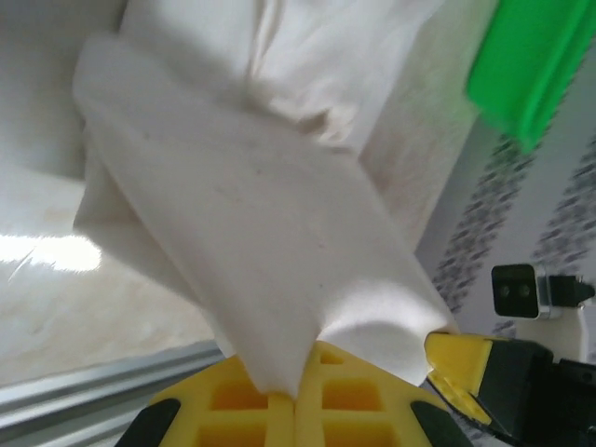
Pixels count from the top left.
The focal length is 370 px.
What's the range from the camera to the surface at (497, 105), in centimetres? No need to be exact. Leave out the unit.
50
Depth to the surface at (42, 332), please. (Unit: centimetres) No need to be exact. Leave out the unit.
18
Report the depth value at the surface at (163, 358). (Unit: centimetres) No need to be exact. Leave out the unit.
26
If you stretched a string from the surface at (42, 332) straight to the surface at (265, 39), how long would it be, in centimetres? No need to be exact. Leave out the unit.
19
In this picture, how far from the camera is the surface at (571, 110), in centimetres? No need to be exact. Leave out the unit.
63
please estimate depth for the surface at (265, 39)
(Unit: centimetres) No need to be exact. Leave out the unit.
21
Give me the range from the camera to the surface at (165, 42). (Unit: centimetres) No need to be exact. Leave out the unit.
17
